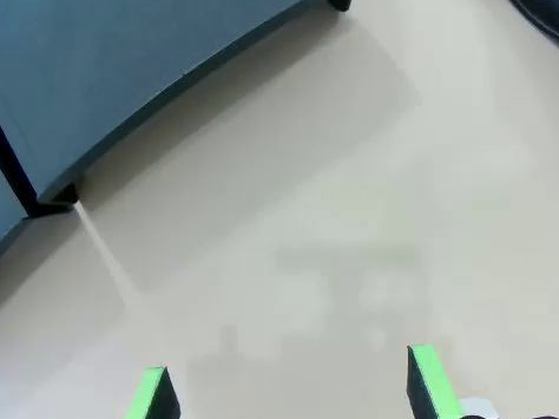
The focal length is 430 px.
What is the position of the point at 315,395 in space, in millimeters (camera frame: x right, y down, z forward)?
(21, 108, 233)

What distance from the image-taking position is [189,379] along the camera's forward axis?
0.246 meters

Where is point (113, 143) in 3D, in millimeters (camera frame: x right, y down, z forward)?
(-90, -37, 220)

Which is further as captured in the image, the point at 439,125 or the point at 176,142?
the point at 176,142

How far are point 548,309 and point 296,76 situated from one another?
0.708ft

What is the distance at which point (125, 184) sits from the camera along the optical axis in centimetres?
27.6

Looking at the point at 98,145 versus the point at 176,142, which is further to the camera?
the point at 176,142

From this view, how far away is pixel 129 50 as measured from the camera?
212 millimetres

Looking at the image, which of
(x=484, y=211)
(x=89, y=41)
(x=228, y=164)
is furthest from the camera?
(x=228, y=164)

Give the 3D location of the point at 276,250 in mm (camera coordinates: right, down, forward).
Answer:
(-2, 24, 252)

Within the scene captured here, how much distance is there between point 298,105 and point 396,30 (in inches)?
3.39

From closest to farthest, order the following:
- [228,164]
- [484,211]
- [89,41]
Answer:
[89,41]
[484,211]
[228,164]

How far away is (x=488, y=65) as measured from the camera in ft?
0.822

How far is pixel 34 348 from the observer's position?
0.879 ft

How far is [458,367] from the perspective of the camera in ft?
0.730

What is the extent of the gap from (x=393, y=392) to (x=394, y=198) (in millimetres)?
113

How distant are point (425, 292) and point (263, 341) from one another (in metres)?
0.099

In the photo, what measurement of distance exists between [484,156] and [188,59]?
0.590ft

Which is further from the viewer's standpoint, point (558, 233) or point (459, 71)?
point (459, 71)

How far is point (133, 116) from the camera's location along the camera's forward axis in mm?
213

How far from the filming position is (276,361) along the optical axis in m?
0.240

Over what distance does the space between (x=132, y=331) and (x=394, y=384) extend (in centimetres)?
16.6

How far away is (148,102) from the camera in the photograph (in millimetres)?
211
